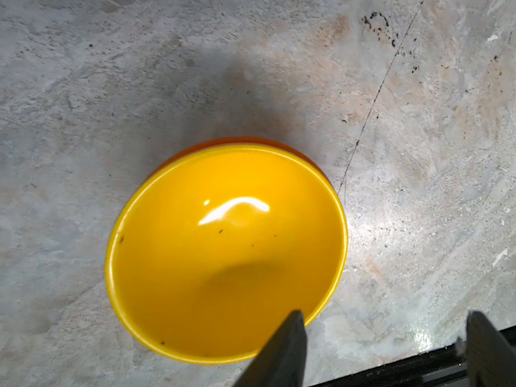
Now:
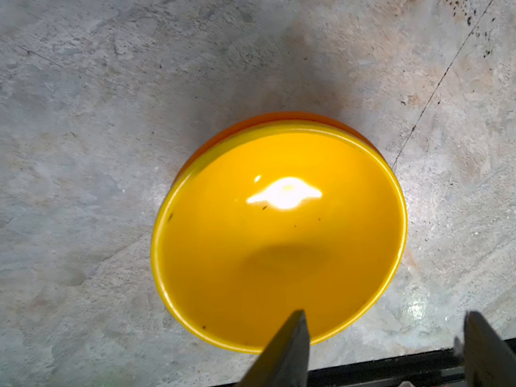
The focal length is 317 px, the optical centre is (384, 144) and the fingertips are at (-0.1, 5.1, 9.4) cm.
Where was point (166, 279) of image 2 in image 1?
[123, 302]
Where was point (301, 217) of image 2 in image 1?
[256, 235]
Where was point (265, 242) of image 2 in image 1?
[224, 264]
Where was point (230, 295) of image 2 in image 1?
[191, 314]
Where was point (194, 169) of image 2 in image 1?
[139, 195]
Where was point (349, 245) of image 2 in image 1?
[301, 255]
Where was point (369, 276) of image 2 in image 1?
[321, 279]
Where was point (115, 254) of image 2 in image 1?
[80, 296]
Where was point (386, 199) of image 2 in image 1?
[326, 205]
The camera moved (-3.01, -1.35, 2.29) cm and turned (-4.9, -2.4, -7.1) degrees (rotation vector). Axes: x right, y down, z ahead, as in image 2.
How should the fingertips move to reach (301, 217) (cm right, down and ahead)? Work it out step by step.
Same point in image 1: (256, 235)
Lens distortion: small
Corrected for the turn = (256, 235) rotated by (4.9, 2.4, 7.1) degrees = (265, 190)
Parallax in x = 265 - 301 = -36 px
Pixels from centre = 265 - 384 = -119 px
Depth = (focal length · move right - pixels from centre · move ahead) / parallax = (317 · (-3.01) - (-119) · 2.29) / (-36) = (-954.17 - (-272.51)) / (-36) = -681.66 / (-36) = 18.9 cm
Right of the camera ≈ -5.0 cm
Down from the camera ≈ 4.0 cm
From the fingertips = (right, down, depth) - fingertips = (-5.0, 4.0, 18.9) - (-0.1, 5.1, 9.4) = (-4.9, -1.1, 9.5) cm
Is that point where the fingertips would close? no
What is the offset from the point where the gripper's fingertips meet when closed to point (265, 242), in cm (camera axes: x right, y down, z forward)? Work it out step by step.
Same point in image 1: (224, 264)
Lens distortion: small
Corrected for the turn = (224, 264) rotated by (4.9, 2.4, 7.1) degrees = (233, 213)
Parallax in x = 233 - 265 = -32 px
Pixels from centre = 233 - 384 = -151 px
Depth = (focal length · move right - pixels from centre · move ahead) / parallax = (317 · (-3.01) - (-151) · 2.29) / (-32) = (-954.17 - (-345.79)) / (-32) = -608.38 / (-32) = 19.0 cm
Right of the camera ≈ -7.2 cm
Down from the camera ≈ 5.5 cm
From the fingertips = (right, down, depth) - fingertips = (-7.2, 5.5, 19.0) - (-0.1, 5.1, 9.4) = (-7.1, 0.4, 9.6) cm
Is that point where the fingertips would close? no
